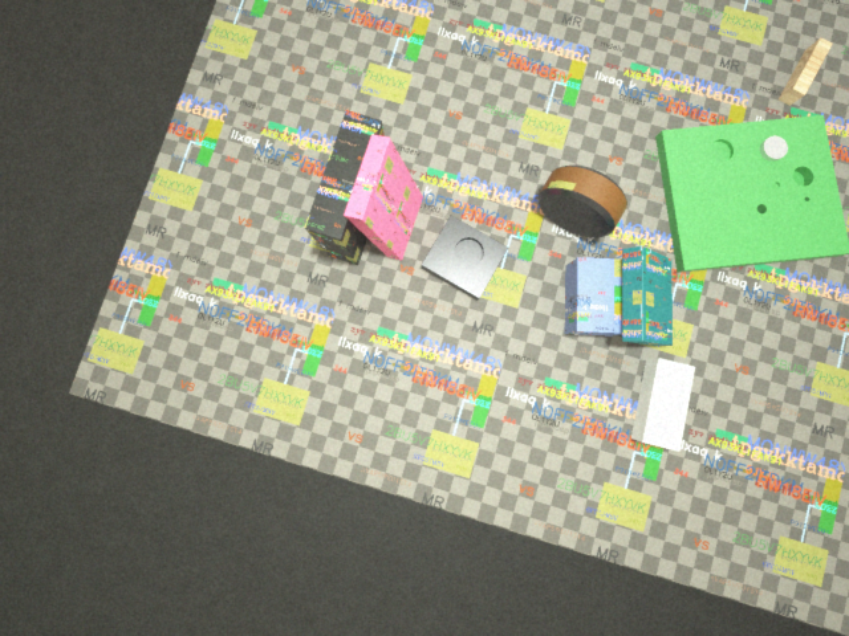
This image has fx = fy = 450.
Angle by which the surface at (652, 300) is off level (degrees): 41°
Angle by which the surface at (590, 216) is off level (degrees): 89°
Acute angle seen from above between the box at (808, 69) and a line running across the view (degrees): 59°
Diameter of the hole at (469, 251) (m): 0.03 m
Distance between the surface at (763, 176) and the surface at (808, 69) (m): 0.13 m
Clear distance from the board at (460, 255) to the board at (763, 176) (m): 0.19 m
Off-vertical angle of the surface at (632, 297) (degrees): 41°
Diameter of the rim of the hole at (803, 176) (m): 0.02 m
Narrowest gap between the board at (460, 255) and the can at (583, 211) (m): 0.06 m
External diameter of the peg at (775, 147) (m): 0.03 m
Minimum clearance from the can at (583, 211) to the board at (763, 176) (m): 0.07 m
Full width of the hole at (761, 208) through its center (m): 0.01 m
